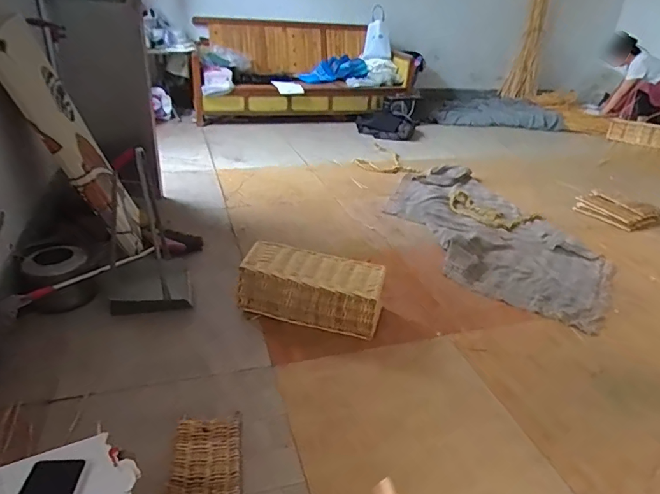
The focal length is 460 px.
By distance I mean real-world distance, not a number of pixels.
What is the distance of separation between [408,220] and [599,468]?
5.001ft

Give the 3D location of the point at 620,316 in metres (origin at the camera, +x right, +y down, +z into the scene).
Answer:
(1.167, 0.277, 1.845)

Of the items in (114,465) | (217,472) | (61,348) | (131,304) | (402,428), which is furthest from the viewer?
(131,304)

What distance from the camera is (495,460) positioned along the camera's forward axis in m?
1.200

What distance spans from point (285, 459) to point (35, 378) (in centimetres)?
78.4

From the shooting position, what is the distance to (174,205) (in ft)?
7.244

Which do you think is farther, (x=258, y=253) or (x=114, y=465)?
(x=258, y=253)

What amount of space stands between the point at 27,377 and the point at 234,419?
2.155 ft

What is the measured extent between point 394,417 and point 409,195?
184.1cm

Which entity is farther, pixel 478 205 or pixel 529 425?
pixel 478 205

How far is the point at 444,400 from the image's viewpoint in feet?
4.535

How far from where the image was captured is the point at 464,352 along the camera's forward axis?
157.8 centimetres

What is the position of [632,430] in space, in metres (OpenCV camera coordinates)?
(0.902, 0.547, 1.369)

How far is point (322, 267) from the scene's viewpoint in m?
1.716

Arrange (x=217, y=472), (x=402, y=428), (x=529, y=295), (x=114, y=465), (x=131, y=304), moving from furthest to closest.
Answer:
1. (x=529, y=295)
2. (x=131, y=304)
3. (x=402, y=428)
4. (x=217, y=472)
5. (x=114, y=465)

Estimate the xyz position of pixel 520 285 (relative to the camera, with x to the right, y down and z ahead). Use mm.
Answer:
(831, 168, 2002)

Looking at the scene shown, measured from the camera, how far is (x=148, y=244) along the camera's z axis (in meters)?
1.951

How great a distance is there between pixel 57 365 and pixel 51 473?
0.798m

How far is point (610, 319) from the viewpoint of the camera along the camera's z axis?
1.829 metres

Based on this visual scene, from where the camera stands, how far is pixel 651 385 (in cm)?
155.4

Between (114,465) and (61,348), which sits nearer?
(114,465)

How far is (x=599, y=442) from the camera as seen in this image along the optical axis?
4.297ft

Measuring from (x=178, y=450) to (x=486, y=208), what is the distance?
222.4 cm
